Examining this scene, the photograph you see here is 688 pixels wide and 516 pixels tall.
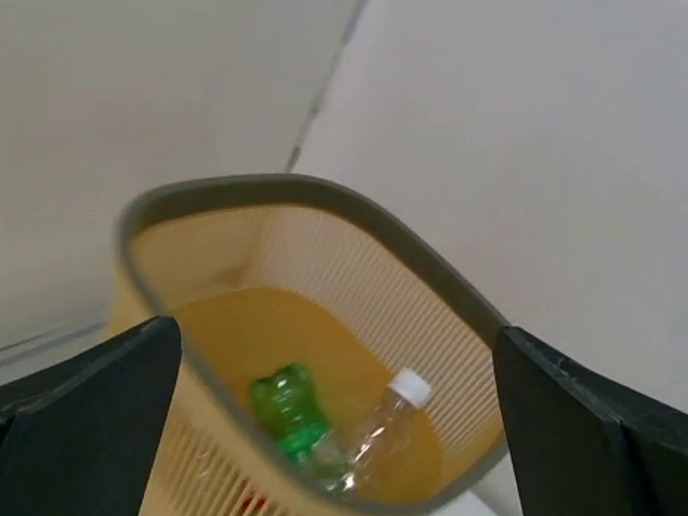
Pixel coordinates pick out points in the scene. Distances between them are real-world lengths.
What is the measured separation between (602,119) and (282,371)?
1.225 feet

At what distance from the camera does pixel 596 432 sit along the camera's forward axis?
8.5 cm

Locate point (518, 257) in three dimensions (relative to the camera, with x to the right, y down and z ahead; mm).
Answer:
(185, -1, 614)

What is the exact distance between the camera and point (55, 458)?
0.092 metres

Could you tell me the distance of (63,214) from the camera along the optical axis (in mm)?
536

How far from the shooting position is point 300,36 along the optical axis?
0.616 metres

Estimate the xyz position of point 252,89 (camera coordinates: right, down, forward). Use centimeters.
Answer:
(-9.5, -17.6, 61.7)

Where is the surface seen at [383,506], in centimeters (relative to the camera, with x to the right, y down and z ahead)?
(1.8, 11.7, 26.9)

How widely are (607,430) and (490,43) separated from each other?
56.1cm

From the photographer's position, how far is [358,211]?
47.2 cm

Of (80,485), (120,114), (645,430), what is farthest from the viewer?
(120,114)

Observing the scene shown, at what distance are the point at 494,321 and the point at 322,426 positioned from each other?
0.179 metres

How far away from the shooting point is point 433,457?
443mm

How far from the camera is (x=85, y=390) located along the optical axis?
101 mm

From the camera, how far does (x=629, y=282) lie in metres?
0.553

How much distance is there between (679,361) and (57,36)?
59.6 centimetres

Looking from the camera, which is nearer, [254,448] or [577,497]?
[577,497]

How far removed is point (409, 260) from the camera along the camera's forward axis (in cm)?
46.4

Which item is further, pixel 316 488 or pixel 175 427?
pixel 175 427

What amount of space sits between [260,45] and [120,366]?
0.522 m

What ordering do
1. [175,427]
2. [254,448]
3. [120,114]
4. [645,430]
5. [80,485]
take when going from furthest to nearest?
[120,114] > [175,427] > [254,448] > [80,485] > [645,430]

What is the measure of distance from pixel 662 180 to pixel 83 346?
603 millimetres

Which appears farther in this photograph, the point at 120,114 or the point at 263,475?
the point at 120,114
